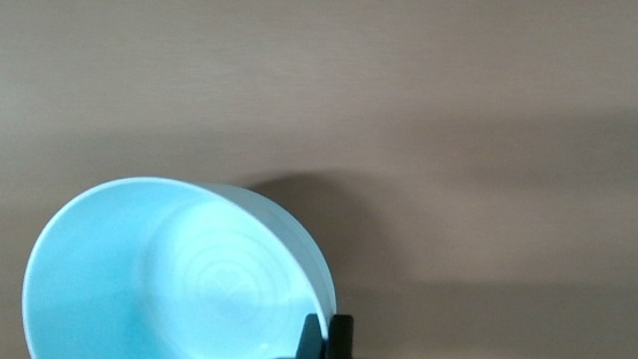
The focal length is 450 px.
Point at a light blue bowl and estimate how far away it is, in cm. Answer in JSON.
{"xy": [163, 281], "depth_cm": 20.2}
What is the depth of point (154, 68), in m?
0.214
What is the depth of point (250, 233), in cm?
19.5
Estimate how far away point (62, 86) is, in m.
0.226
